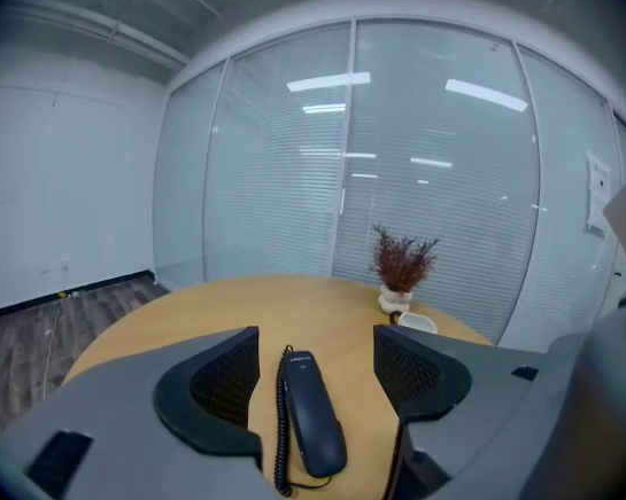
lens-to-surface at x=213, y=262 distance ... 1.239 m
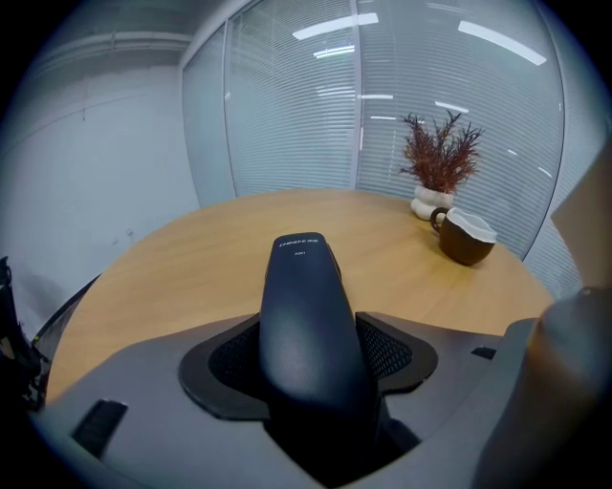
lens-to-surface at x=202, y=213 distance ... 0.374 m
